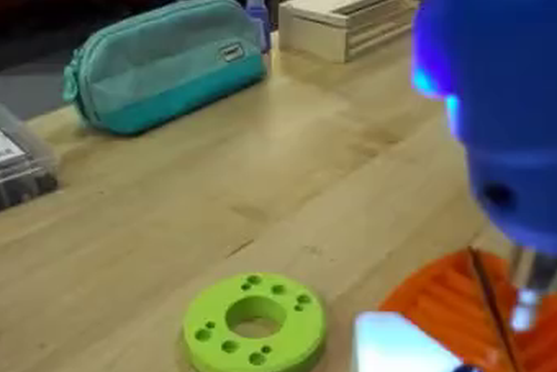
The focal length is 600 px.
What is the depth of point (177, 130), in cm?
61.8
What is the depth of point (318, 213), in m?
0.506
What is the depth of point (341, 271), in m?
0.448
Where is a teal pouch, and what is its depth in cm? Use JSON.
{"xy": [174, 58], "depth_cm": 62.8}
